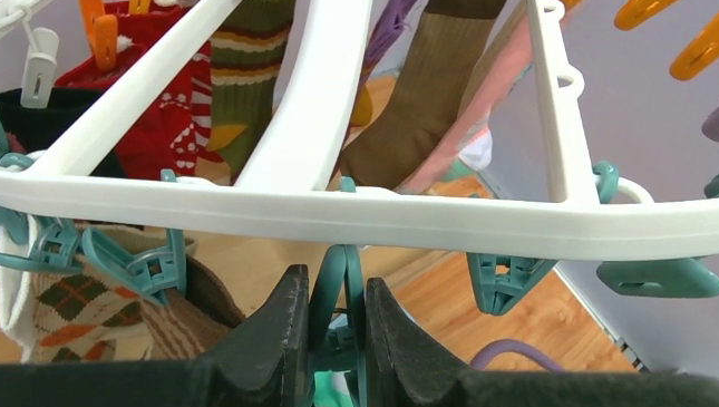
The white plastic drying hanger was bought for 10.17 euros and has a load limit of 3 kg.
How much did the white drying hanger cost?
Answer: 10.17 euros
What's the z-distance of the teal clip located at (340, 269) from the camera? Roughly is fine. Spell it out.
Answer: five inches
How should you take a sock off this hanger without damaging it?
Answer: Squeeze the clip open first and then lift the sock away gently, rather than pulling on the fabric.
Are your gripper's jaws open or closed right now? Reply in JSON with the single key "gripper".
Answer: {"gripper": "closed"}
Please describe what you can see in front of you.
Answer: A white plastic drying hanger fills much of the view, with socks and other fabric items hanging from it by clips. Your dark gripper is at the bottom edge, in front of one of the clips. Below and behind are a wood-look floor and a pale wall.
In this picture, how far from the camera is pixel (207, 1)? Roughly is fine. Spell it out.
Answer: nine inches
